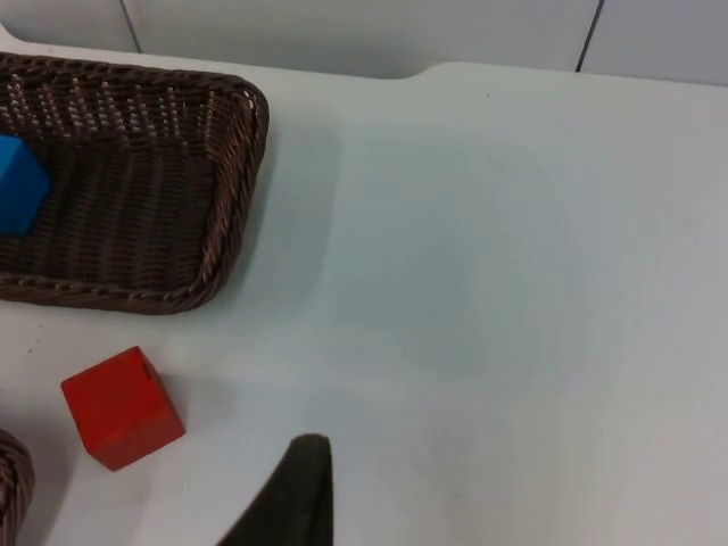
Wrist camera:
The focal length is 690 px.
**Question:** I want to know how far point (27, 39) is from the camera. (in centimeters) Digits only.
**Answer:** 65.4

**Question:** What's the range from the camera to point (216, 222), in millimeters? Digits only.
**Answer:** 480

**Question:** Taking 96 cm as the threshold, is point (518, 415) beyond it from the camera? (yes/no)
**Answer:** No

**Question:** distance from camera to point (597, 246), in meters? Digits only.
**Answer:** 0.515

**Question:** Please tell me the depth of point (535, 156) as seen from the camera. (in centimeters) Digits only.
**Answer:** 55.7

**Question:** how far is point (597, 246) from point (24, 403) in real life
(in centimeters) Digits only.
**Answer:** 41.3

